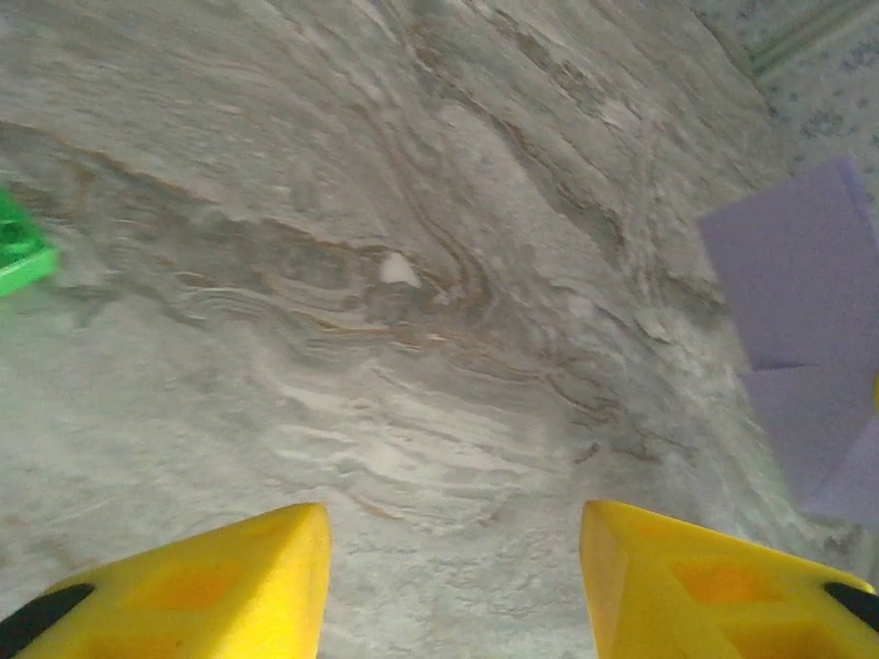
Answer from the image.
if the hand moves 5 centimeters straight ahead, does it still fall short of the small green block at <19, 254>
yes
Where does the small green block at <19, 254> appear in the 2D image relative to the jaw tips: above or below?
The small green block at <19, 254> appears above the jaw tips in the 2D image.
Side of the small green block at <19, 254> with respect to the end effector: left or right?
Left, no doubt.
